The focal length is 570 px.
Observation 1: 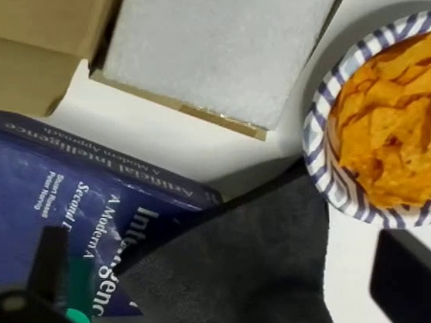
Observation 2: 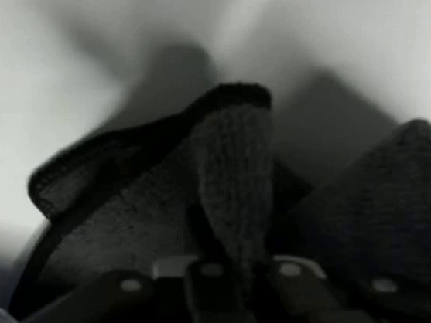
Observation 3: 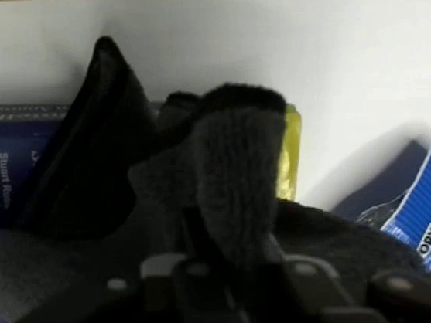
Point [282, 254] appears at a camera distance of 14.2cm.
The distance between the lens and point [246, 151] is 14.0cm.
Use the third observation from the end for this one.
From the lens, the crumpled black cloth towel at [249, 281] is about 40.6cm away.
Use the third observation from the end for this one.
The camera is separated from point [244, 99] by 35.9cm.
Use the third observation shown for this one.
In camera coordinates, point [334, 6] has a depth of 31.1cm.
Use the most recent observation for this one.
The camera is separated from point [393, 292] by 12.5cm.
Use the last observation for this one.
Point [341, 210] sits 35.0cm from the camera.
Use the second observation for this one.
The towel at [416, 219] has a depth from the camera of 16.9cm.
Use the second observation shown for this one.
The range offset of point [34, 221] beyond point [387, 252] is 2.8cm.
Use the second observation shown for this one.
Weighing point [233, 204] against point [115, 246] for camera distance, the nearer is point [233, 204].
